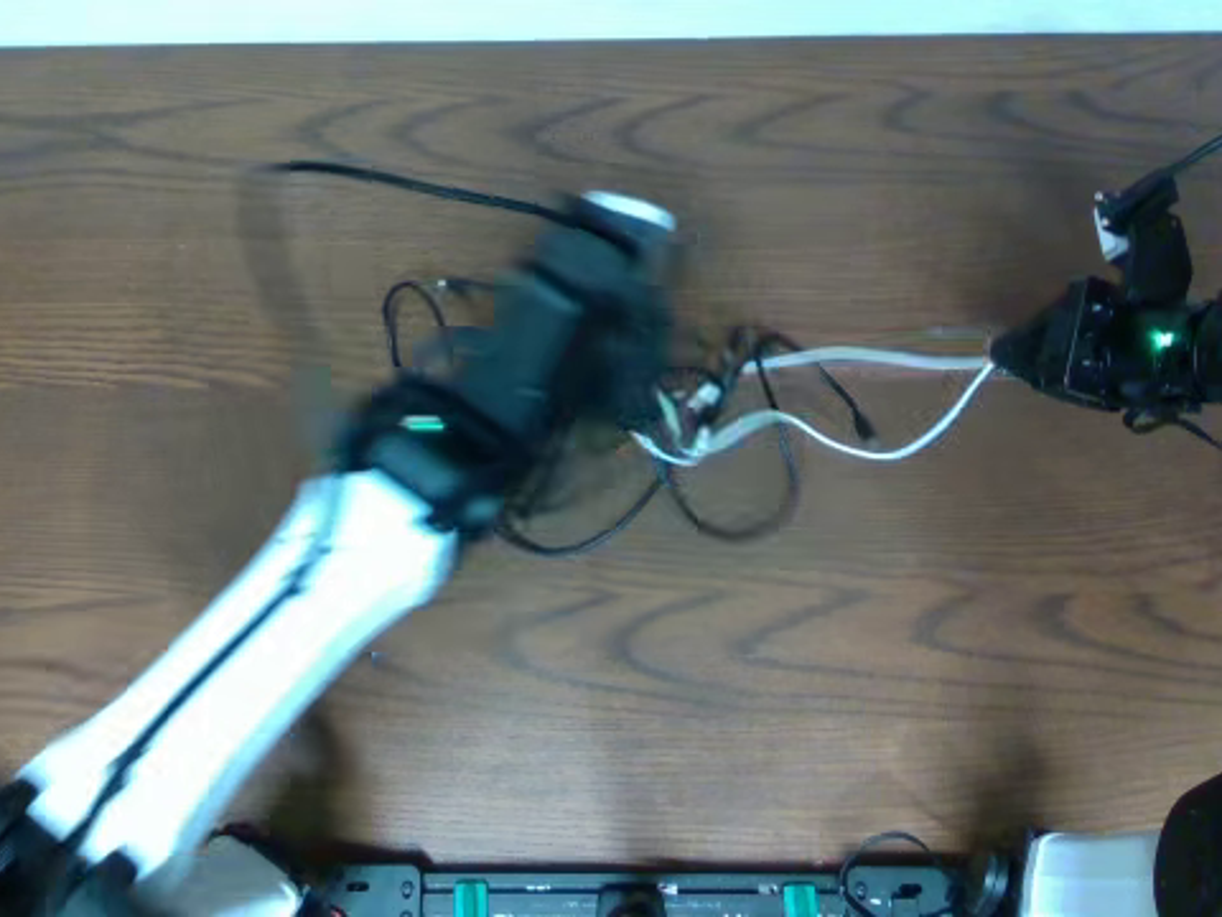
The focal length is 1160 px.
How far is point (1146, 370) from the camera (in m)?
0.639
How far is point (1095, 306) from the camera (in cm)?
66.0
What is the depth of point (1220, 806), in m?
0.453
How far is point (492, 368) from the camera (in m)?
0.557
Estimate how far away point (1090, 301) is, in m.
0.658
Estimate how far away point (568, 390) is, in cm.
59.8
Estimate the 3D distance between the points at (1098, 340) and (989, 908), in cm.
34.5
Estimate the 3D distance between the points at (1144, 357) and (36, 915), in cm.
60.5
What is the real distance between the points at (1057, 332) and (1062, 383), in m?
0.088
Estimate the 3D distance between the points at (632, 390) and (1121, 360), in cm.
27.4
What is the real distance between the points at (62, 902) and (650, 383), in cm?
39.1
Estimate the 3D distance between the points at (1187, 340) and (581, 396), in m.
0.323
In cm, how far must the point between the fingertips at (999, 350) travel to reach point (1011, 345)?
1.6
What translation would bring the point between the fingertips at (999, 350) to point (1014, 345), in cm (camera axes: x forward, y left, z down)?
-1.6, -0.3, -0.2
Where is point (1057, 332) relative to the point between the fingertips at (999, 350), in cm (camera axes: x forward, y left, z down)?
-3.5, -2.3, -0.8
